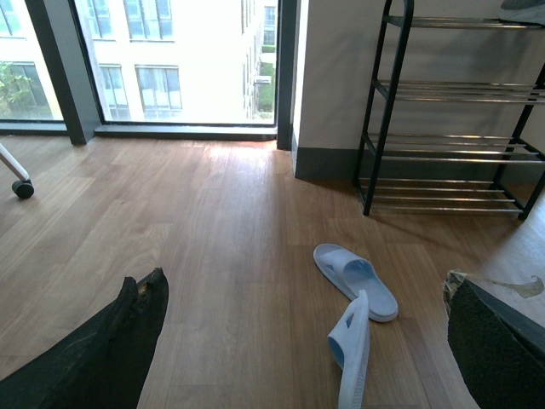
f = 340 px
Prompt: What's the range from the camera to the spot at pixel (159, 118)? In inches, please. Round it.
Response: 65 inches

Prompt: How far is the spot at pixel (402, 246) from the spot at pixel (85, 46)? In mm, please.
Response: 1454 millimetres

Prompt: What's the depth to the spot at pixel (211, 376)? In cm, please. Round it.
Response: 59 centimetres

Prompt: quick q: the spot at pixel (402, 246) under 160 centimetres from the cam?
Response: yes

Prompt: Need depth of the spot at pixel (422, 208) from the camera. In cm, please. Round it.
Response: 100 centimetres

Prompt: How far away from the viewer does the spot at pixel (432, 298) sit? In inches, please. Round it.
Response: 29 inches

